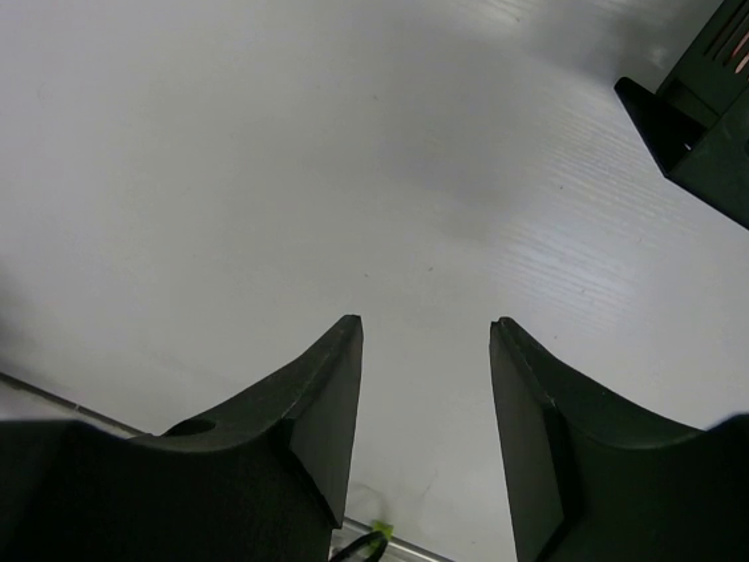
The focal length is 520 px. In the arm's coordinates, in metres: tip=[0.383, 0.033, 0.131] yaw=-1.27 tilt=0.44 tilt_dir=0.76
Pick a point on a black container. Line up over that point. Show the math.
Black container: at (744, 150)
Where the gripper would land: (482, 168)
Offset right in the picture ~ 0.077 m
Offset up in the picture ~ 0.050 m
Picture right, in the arm's axes = (cos(yaw), sin(yaw)) = (cos(-1.27), sin(-1.27)) = (0.296, -0.955)
Picture up, in the arm's axes = (-sin(yaw), cos(yaw)) = (0.955, 0.296)
Move = offset right * picture right + offset up * picture up = 0.077 * (0.296, -0.955) + 0.050 * (0.955, 0.296) = (0.071, -0.059) m
New position = tip + move = (0.383, 0.033) + (0.071, -0.059) = (0.454, -0.026) m
Distance to move = sqrt(0.071**2 + (-0.059)**2) = 0.092 m
Lined up before moving (within 0.02 m)? 0.092 >= 0.02, so no
